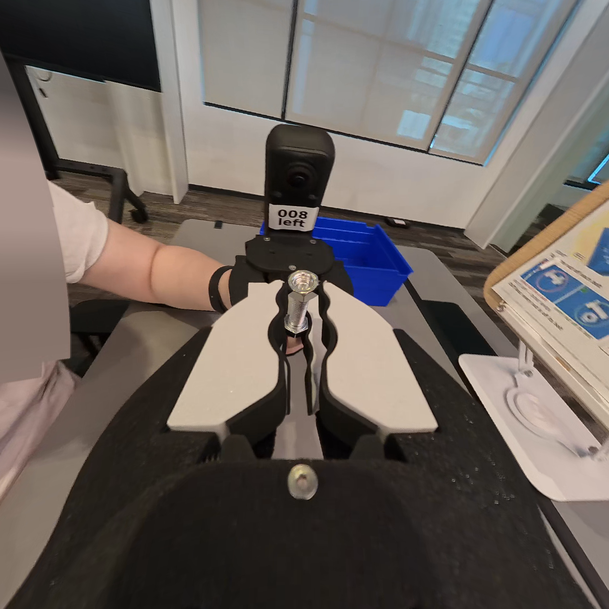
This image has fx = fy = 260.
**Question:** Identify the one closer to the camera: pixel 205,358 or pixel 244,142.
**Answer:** Pixel 205,358.

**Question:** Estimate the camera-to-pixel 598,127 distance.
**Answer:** 2.31 m.

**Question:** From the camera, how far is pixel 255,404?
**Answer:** 0.07 m.

